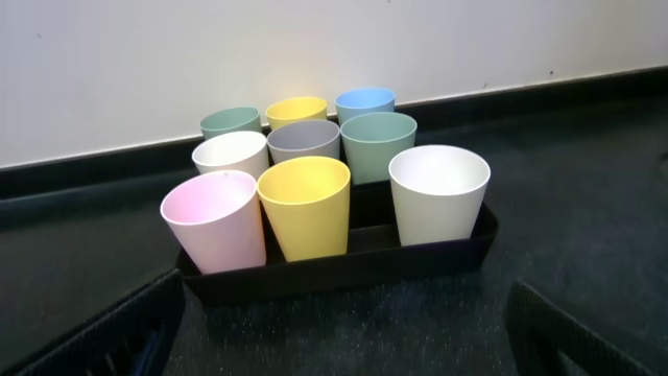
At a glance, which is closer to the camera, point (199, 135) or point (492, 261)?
point (492, 261)

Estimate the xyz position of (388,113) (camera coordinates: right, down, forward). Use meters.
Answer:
(0.073, -0.089, 0.397)

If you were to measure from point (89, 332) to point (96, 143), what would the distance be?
1.884 ft

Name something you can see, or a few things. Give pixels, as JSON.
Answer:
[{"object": "white cup", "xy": [438, 193]}]

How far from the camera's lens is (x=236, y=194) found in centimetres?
30.7

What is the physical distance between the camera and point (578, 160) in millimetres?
420

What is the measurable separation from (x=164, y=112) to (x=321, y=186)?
33.9cm

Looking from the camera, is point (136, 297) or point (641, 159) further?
point (641, 159)

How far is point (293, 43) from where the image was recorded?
0.493 m

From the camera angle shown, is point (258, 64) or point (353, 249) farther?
point (258, 64)

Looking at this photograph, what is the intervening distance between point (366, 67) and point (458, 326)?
398mm

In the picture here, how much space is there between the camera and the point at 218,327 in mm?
274

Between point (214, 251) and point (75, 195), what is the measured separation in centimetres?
39.6

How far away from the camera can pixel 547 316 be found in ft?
0.259

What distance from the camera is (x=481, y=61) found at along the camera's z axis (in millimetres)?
535

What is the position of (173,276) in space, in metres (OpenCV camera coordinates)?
(-0.042, 0.024, 0.092)

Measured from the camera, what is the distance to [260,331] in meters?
0.266

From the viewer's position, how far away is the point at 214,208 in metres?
0.308
